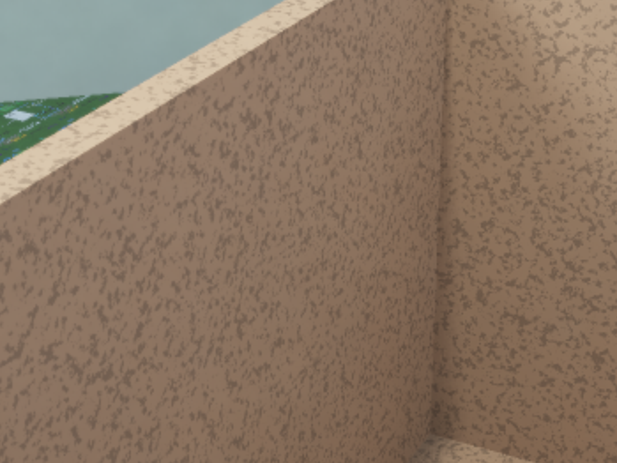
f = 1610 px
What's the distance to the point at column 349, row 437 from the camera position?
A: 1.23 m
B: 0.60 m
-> B: 0.60 m
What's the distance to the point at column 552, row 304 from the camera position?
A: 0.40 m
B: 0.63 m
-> B: 0.63 m
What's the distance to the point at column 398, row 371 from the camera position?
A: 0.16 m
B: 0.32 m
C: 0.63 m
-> C: 0.63 m
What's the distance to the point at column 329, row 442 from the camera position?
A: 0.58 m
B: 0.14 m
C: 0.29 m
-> A: 0.58 m
